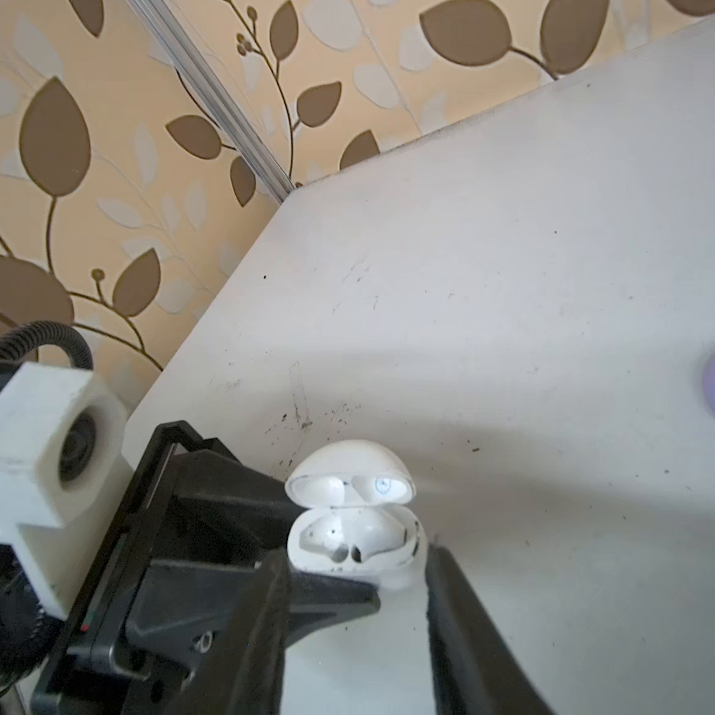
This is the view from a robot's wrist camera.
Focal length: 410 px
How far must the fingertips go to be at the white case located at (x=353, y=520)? 0.043 metres.
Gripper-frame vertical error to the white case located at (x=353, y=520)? Down 0.024 metres.
